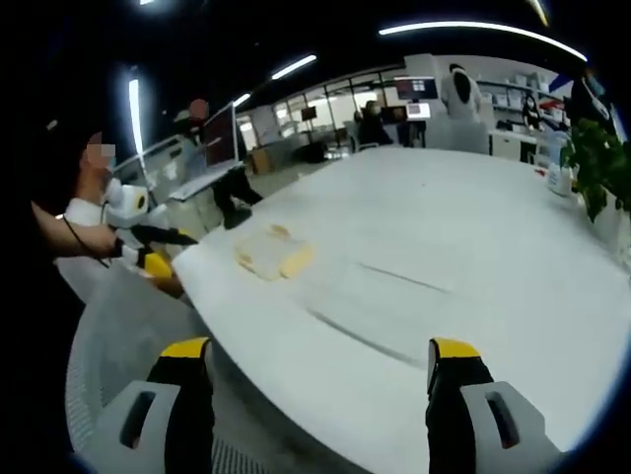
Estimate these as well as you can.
Input: Depth-wise, which is further back, the spot at 407,127 or the spot at 328,99?
Output: the spot at 328,99
Input: Tell me how far it is between the spot at 356,223 and the spot at 407,127.
Output: 4.02m
Input: How far are the spot at 455,291 and the spot at 288,117 from each other?
Output: 6.07m
Input: The spot at 398,160 — depth?
Output: 0.83m
Input: Range to the spot at 455,291?
Output: 0.23m
Input: From the camera's viewpoint, is the spot at 356,223 closer in than the spot at 288,117?
Output: yes
Input: Work out how far the spot at 366,74 is from the camera's viewpoint.
Output: 3.74m
